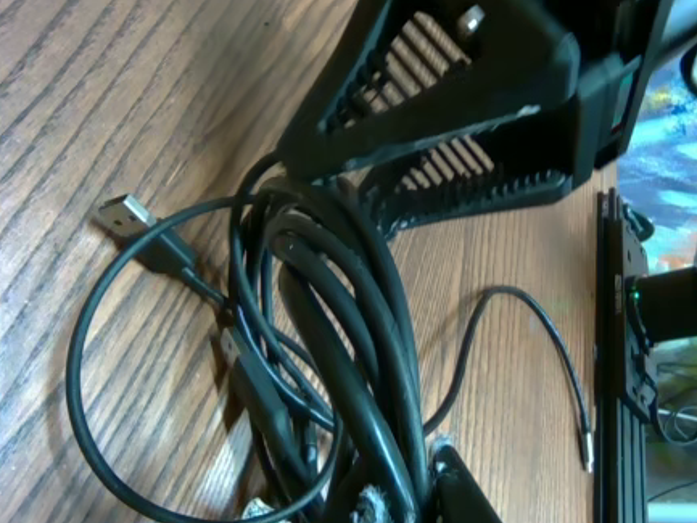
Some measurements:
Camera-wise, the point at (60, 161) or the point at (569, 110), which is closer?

the point at (569, 110)

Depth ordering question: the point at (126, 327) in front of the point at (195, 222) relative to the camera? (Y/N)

Y

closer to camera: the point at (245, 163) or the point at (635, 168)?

the point at (245, 163)

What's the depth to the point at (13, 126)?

172 mm

